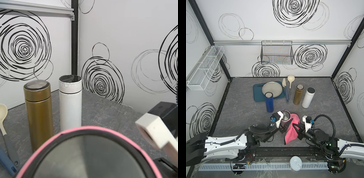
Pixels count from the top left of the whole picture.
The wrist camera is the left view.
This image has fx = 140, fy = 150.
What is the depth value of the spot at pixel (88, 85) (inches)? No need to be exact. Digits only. 36
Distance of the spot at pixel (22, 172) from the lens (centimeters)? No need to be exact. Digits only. 7
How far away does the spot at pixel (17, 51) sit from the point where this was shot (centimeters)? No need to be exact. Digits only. 65
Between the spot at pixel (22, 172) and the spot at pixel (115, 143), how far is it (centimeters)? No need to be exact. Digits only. 5
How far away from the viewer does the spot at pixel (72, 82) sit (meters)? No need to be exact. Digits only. 0.36
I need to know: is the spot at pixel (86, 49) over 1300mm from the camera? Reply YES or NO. NO
